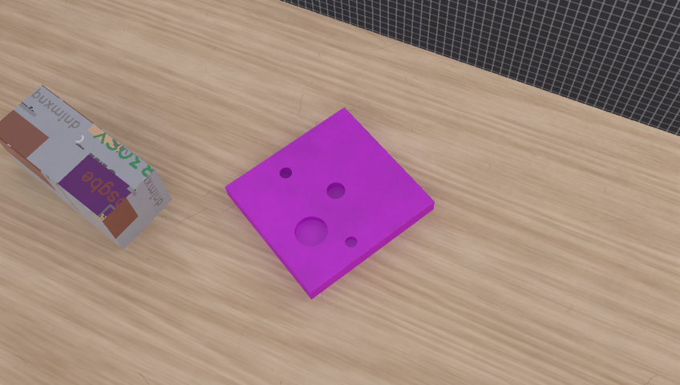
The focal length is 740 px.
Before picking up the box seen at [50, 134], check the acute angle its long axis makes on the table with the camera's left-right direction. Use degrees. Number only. 39
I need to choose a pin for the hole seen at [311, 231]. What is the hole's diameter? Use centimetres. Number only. 2.2
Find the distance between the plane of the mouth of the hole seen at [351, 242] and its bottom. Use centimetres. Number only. 0.4
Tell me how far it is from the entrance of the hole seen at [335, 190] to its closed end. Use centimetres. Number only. 0.7
